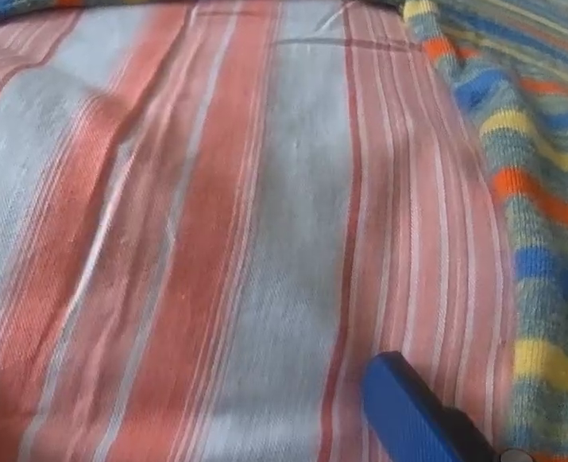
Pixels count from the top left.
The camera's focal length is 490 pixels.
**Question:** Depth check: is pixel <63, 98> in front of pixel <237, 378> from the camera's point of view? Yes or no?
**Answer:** no

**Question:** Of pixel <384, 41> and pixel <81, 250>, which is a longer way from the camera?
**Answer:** pixel <384, 41>

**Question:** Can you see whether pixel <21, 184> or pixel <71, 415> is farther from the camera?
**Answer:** pixel <21, 184>

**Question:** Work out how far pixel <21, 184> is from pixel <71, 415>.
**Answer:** ~0.060 m

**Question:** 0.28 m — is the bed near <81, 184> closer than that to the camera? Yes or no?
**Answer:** yes

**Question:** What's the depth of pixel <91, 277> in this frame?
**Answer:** ~0.099 m

